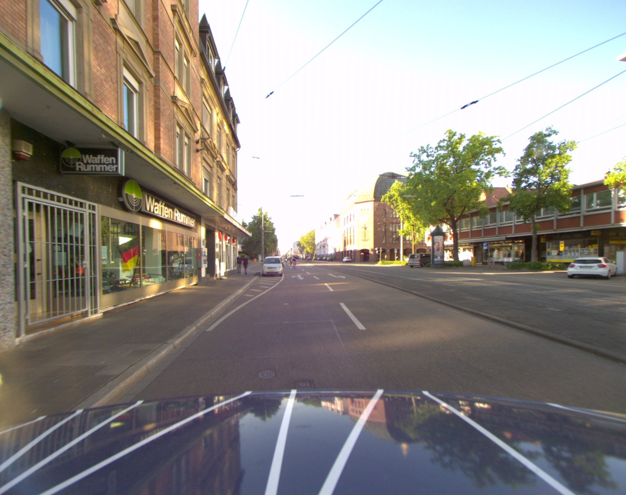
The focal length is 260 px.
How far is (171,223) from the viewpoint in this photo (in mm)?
9208

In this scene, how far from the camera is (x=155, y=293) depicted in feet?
27.5

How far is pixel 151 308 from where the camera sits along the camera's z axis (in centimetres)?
756

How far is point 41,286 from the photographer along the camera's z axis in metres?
4.18

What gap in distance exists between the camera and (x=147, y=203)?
7.65 meters

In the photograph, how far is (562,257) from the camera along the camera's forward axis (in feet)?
98.6

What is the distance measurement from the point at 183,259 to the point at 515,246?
137ft

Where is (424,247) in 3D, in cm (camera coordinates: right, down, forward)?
(2970, 16, 7213)

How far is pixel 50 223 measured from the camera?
524 cm

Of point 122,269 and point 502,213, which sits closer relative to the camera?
point 122,269

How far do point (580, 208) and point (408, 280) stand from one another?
23.9 metres

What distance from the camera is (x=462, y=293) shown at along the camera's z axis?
33.5 feet

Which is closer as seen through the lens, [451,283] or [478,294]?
[478,294]

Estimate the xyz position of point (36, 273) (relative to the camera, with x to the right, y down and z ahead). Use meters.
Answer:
(-5.90, 0.56, 4.97)

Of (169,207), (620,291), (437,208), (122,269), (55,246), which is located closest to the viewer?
(55,246)

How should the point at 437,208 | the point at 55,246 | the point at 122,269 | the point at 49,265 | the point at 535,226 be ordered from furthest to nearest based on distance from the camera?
the point at 437,208 > the point at 535,226 > the point at 122,269 > the point at 49,265 > the point at 55,246

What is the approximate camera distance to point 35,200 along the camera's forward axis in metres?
4.23

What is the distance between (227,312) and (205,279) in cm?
824

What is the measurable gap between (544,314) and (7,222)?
11.1 m

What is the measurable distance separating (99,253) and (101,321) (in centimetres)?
167

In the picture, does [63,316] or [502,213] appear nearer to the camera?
[63,316]

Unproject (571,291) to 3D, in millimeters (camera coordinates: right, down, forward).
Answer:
(10028, 1756, 10748)

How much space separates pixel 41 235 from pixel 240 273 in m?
17.8
